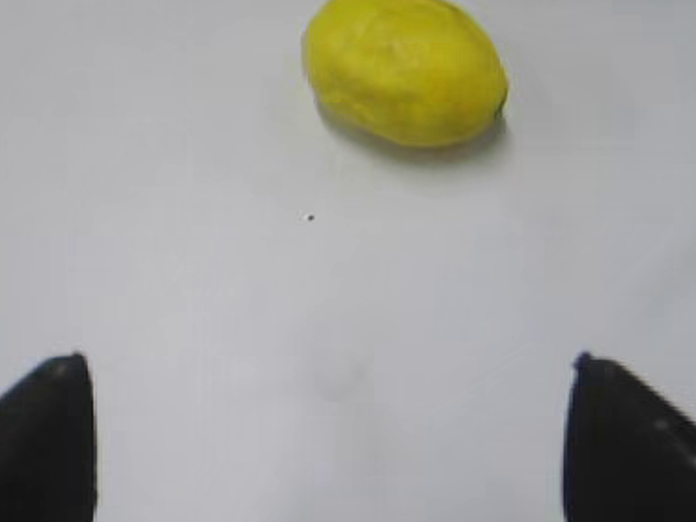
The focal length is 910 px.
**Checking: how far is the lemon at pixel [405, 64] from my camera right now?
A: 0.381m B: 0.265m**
B

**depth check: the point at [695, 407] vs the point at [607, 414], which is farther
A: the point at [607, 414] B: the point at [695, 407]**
B

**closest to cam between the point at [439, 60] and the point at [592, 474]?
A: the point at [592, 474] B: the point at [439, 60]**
A

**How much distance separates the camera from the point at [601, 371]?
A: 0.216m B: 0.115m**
B

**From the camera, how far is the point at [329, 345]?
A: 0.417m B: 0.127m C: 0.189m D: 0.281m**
D

